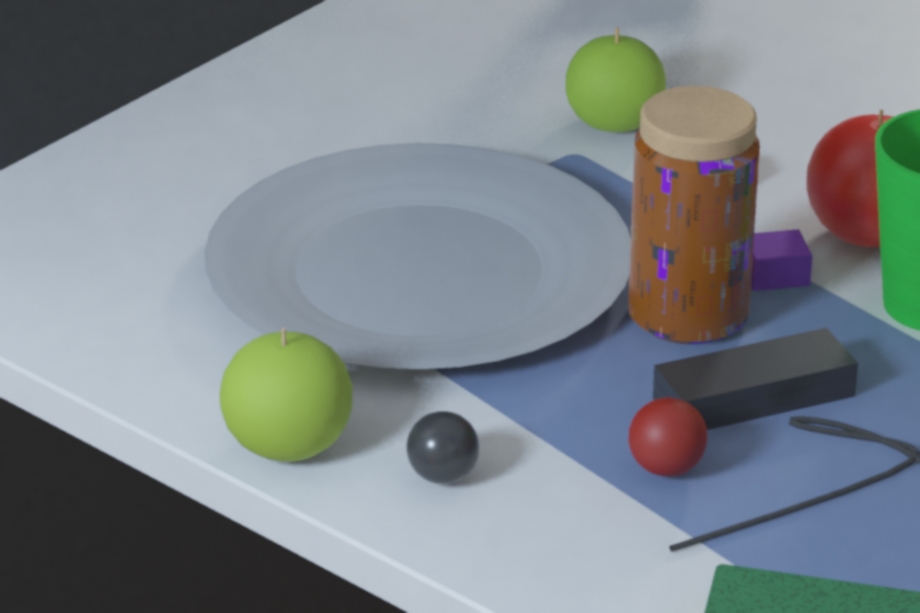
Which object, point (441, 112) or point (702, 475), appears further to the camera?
point (441, 112)

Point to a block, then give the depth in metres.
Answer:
[760,377], 1.621 metres

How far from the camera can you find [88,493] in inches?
80.60

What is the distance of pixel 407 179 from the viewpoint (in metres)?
1.829

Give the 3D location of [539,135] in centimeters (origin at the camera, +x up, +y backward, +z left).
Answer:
(11.2, -189.8, -5.2)

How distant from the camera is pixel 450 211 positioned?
1.809m

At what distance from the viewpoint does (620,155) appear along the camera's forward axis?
6.156 feet

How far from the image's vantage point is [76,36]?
6.139 ft

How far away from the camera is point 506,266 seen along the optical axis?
175.5cm

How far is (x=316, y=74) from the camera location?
6.460ft

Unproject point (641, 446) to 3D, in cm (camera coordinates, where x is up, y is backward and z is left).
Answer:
(-7.5, -156.1, -9.7)

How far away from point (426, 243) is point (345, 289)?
0.233ft

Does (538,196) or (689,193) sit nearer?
(689,193)

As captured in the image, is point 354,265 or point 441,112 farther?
point 441,112

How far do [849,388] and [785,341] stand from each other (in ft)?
0.148

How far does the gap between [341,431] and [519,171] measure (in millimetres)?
307

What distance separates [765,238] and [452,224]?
194 mm

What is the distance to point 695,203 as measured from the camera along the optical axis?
163.2cm
